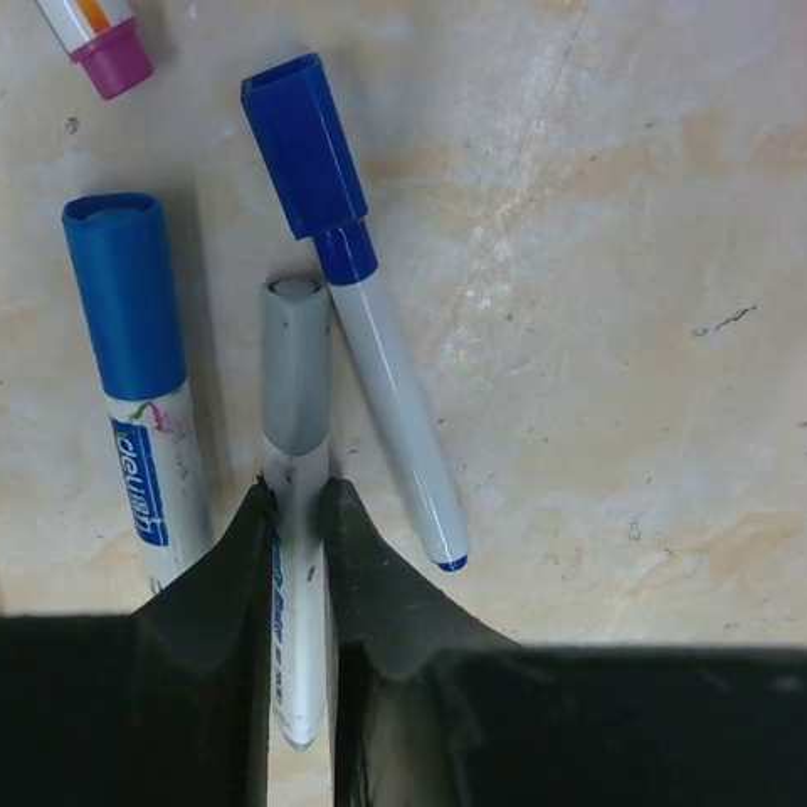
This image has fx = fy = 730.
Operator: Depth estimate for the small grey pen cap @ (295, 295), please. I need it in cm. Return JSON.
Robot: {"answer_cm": 12.2}
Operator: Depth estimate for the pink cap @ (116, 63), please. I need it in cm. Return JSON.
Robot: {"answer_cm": 9.9}
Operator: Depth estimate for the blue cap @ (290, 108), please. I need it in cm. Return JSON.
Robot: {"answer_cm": 10.0}
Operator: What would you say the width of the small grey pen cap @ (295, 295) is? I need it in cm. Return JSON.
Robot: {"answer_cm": 1.2}
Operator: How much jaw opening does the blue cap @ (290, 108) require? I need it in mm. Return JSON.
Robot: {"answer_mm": 12}
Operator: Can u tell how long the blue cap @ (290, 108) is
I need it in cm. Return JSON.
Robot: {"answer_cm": 3.4}
